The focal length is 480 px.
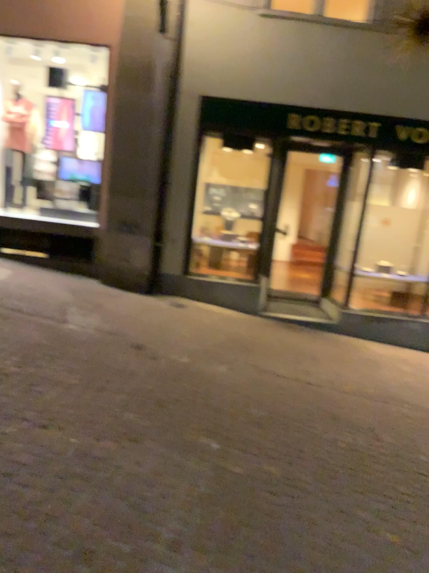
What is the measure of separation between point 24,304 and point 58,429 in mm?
2565

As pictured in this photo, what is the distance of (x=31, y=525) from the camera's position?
187 cm

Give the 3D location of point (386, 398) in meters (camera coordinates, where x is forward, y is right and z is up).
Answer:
(4.64, 1.67, -1.14)

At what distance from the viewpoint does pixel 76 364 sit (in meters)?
3.72

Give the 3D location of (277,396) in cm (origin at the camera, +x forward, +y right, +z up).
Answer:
(407, 54, -98)

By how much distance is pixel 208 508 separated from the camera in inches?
89.6

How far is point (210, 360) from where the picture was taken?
15.4 ft

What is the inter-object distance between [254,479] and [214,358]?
2.17 metres

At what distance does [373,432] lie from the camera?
378cm

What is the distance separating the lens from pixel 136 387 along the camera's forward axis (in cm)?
357

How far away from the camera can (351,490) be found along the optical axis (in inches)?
111

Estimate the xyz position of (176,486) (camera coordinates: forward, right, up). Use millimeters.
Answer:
(2396, -185, -1023)

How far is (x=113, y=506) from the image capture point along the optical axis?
6.96ft

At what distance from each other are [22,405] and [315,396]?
2.50 m

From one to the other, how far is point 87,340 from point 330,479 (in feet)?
8.13

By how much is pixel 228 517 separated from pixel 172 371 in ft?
6.38

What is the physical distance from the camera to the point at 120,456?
2.54m
